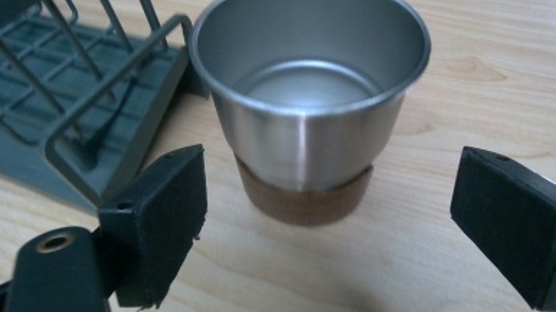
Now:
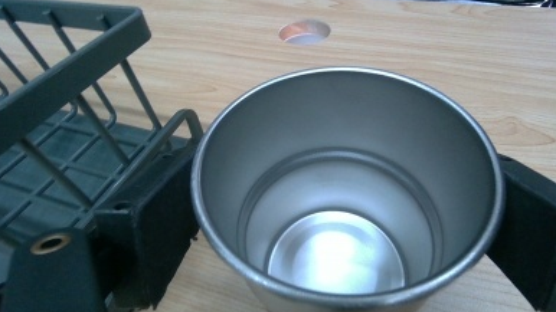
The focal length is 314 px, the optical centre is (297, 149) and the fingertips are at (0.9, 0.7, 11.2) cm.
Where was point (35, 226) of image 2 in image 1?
[37, 113]
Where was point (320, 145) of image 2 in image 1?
[298, 54]
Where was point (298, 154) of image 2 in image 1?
[280, 60]
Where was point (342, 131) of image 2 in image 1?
[316, 36]
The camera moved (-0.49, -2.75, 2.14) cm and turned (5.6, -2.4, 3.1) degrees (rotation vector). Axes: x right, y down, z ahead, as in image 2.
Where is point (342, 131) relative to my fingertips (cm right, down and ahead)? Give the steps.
Match in image 1: (316, 36)
Lens distortion: small
Without the rotation = (316, 36) rotated by (-5.6, 2.4, -3.1) degrees = (323, 68)
Disparity in y = 68 - 131 = -63 px
Pixels from centre = 68 - 149 = -81 px
Depth = (focal length * move down - pixels from centre * move ahead) / disparity = (314 * (-2.75) - (-81) * 2.14) / (-63) = (-863.5 - (-173.34)) / (-63) = -690.16 / (-63) = 11.0 cm
Right of the camera = (x - centre x) * depth / focal length = (342 - 297) * 11.0 / 314 = 1.6 cm
Down from the camera = (y - centre y) * depth / focal length = (131 - 149) * 11.0 / 314 = -0.6 cm
Offset = (right, down, depth) - fingertips = (1.6, -0.6, 11.0) - (0.9, 0.7, 11.2) = (0.7, -1.3, -0.2) cm
Between the fingers? maybe
